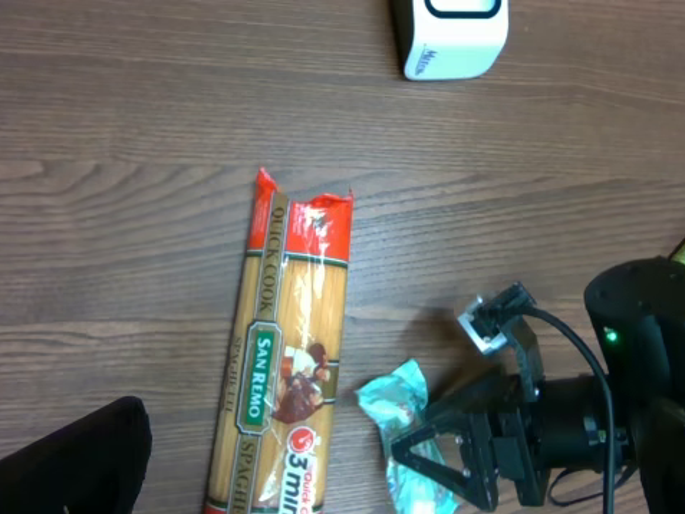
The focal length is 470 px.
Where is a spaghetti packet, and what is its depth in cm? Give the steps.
Pixel: (272, 447)
Opposite edges: (231, 342), (338, 357)
Size in the image = sqrt((338 - 231)**2 + (357 - 342)**2) = 108 px
Actual size ~ 8.0 cm
Distance = focal length * actual size / size in the image = 470 * 8.0 / 108 = 34.8 cm
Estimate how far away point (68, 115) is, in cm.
36.2
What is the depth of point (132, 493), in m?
0.09
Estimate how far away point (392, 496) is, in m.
0.36
